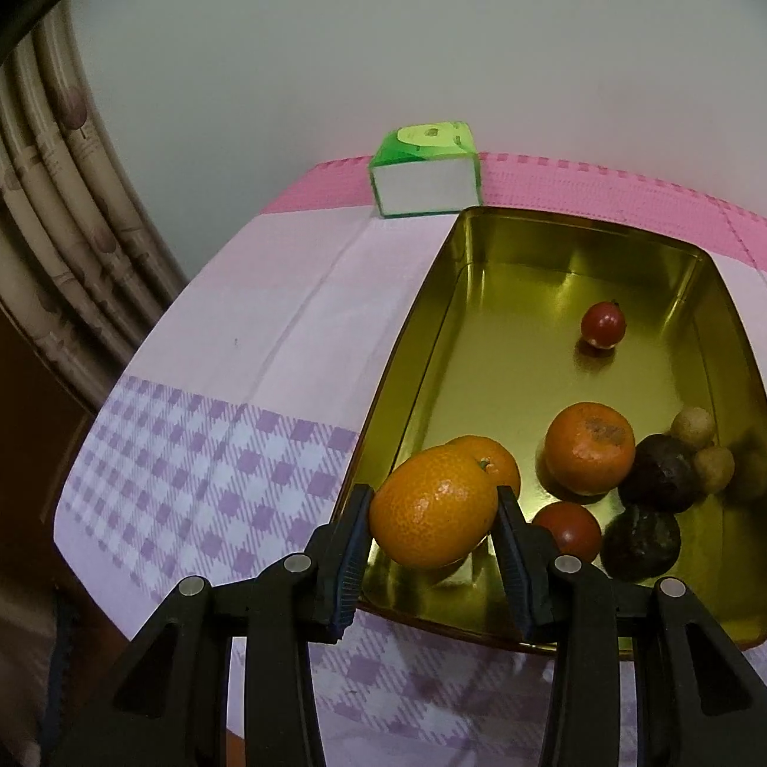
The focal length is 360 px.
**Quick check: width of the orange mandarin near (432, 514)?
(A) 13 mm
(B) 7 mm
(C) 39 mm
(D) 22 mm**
C

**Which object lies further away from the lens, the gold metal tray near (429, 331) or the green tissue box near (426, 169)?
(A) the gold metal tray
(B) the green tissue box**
B

